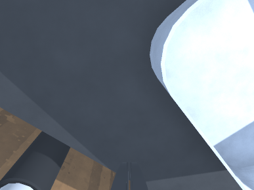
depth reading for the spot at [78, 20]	25.0 cm
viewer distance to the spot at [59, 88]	27.8 cm
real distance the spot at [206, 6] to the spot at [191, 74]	8.8 cm
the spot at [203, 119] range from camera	29.4 cm
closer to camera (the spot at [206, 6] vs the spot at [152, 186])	The spot at [206, 6]
